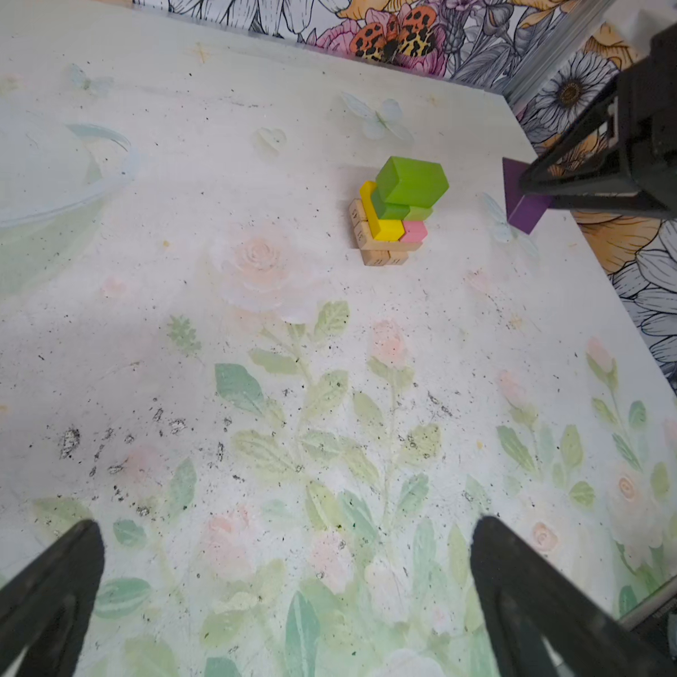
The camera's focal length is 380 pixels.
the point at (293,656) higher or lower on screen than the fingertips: lower
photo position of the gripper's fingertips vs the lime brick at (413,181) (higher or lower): lower
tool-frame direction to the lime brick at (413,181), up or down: up
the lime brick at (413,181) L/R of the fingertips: right
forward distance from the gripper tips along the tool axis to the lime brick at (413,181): 31.3 cm
